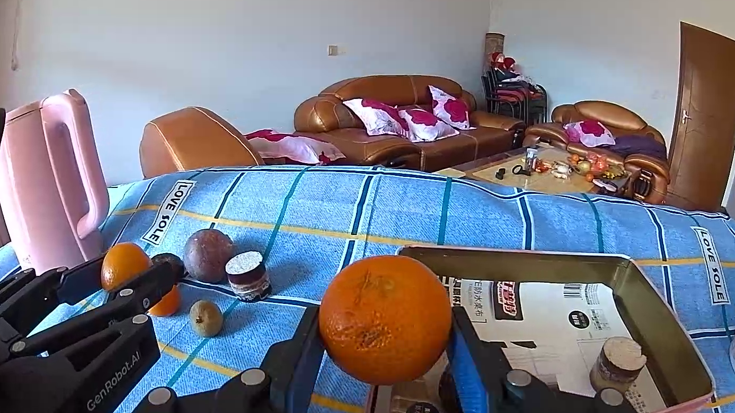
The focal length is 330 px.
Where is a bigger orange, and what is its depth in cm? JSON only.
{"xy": [386, 320], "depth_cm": 9.4}
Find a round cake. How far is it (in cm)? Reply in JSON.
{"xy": [248, 276], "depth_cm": 24.0}
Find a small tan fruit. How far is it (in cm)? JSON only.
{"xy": [205, 319], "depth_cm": 20.4}
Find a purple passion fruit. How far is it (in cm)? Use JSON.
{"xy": [208, 255], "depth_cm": 25.2}
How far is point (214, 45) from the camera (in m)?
1.77
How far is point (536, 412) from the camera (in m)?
0.06
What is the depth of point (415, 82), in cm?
284.8
